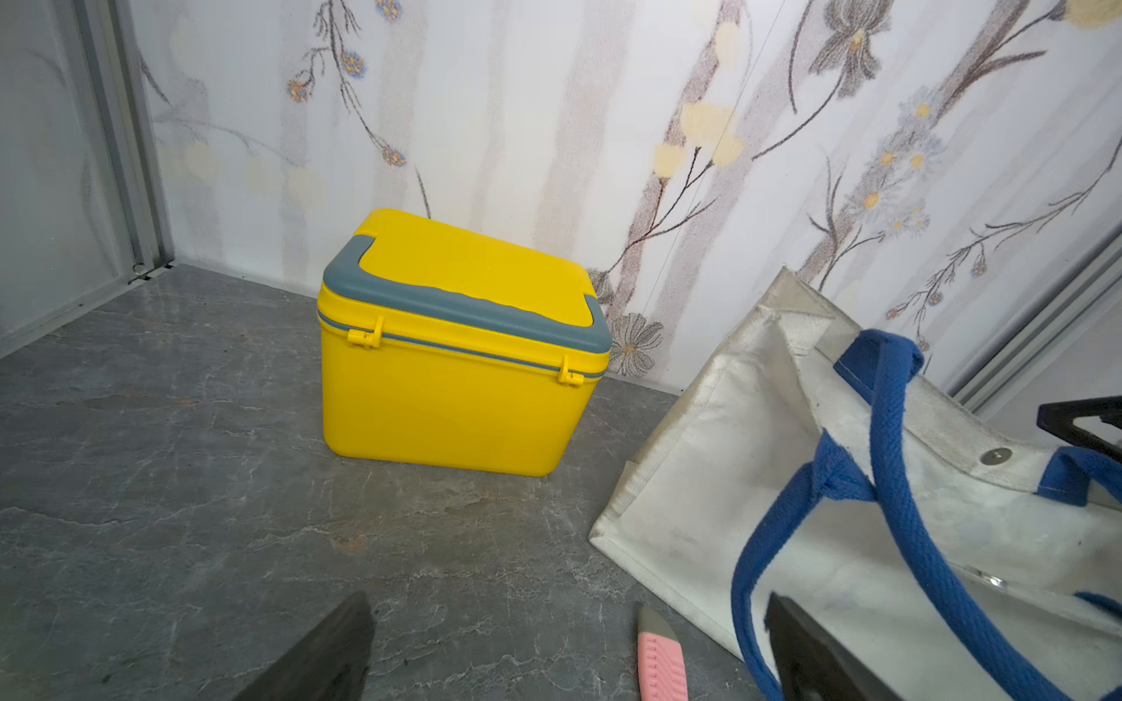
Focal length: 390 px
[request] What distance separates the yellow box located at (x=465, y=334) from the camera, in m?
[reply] 0.277 m.
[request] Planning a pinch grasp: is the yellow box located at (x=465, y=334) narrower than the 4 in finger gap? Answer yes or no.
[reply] No.
